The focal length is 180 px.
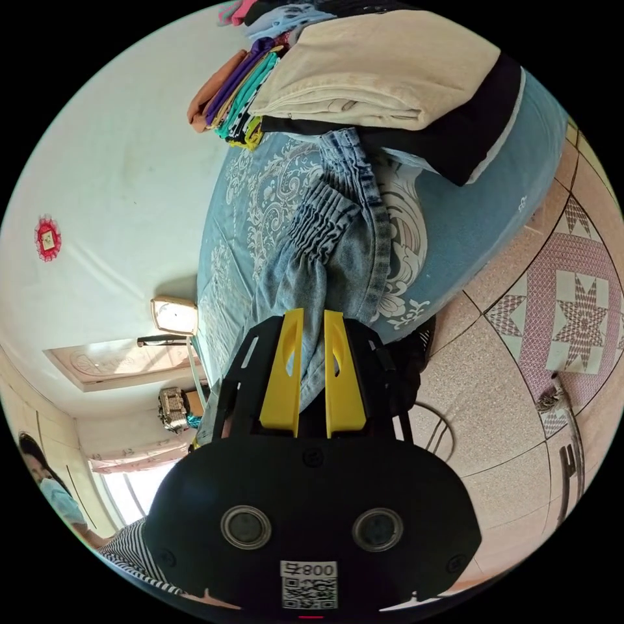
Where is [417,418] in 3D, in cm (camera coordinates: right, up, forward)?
(45.6, -44.5, 65.4)

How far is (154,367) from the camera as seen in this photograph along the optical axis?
167.5 centimetres

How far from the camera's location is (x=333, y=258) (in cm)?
20.5

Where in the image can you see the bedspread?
(468, 215)

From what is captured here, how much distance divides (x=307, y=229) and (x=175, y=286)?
127.3 centimetres

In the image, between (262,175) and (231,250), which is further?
(231,250)

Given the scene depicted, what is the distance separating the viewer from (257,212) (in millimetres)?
371

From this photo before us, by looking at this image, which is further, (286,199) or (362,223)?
(286,199)

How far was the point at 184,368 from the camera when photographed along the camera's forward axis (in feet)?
6.670

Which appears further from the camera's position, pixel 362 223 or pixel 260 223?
pixel 260 223

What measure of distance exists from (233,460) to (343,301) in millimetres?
189

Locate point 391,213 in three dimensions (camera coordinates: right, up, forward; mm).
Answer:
(78, 104, 156)

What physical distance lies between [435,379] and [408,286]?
24.65 inches

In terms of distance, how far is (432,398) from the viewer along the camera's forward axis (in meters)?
0.605

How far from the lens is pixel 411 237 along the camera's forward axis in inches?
5.94

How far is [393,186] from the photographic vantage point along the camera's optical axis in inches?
5.83

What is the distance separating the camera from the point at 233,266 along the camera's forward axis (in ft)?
1.714

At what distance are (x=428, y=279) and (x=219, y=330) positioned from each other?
782mm
